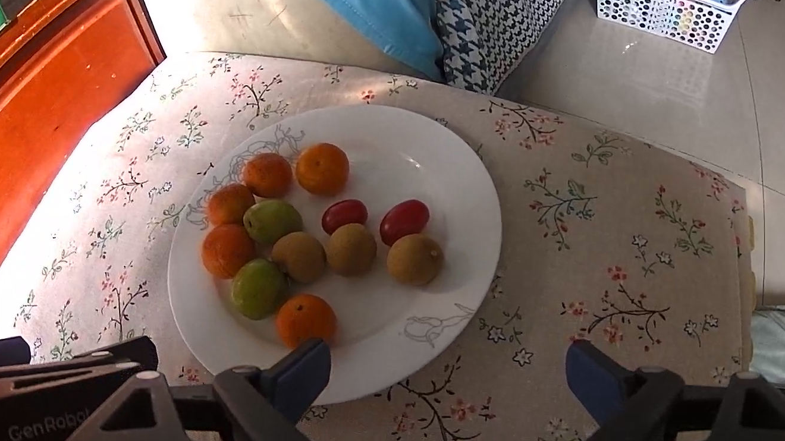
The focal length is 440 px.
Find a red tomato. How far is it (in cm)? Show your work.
Position in the image: (405, 219)
Opposite edges: (379, 231), (427, 209)
Span in pixels = √((427 − 379)² + (231 − 209)²) = 53 px
Physical span ≈ 2.9 cm
Depth = focal length × physical span ÷ span in pixels = 440 × 2.9 ÷ 53 = 24.1 cm
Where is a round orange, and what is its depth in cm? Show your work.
Position in the image: (323, 164)
Opposite edges: (322, 143), (322, 195)
Span in pixels = 195 − 143 = 52 px
Physical span ≈ 3.2 cm
Depth = focal length × physical span ÷ span in pixels = 440 × 3.2 ÷ 52 = 27.1 cm
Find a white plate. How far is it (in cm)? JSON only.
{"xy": [392, 328], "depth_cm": 21.9}
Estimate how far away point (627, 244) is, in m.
0.251
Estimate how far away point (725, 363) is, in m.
0.205
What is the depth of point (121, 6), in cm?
32.3
